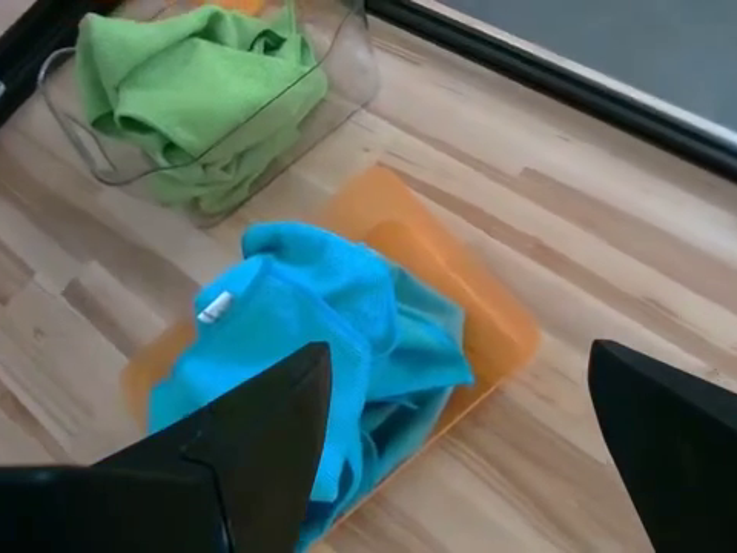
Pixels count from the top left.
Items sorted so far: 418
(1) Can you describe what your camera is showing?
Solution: Two black gripper fingers are above a blue cloth in an orange container, with a green cloth in a clear container nearby on a wood-grain surface.
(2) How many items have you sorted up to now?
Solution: 418 items
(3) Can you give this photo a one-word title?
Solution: Cloths
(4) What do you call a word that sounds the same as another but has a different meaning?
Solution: It is called a homophone.
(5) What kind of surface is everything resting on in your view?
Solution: A light wood-grain surface
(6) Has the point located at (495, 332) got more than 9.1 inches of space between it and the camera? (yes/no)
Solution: Yes.
